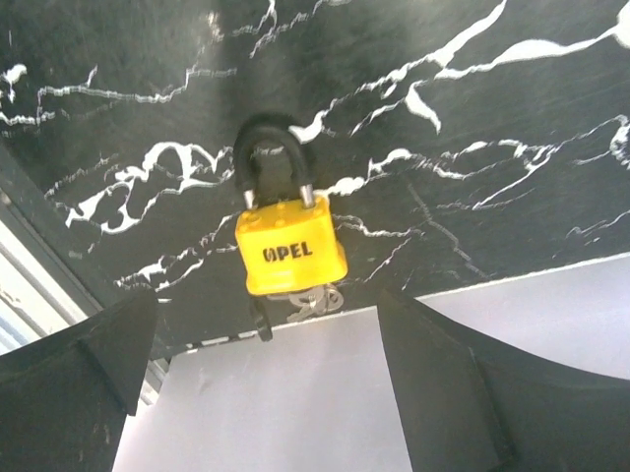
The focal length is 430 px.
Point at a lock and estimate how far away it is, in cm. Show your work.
Pixel: (290, 248)
Endpoints: (262, 117), (300, 290)
Apparent span = √((300 − 262)² + (290 − 117)²) = 177 px
Actual span ≈ 8.0 cm
Distance = focal length × actual span ÷ apparent span = 430 × 8.0 ÷ 177 = 19.4 cm
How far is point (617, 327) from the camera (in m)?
0.219
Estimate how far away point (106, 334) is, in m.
0.110
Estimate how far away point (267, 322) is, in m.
0.264
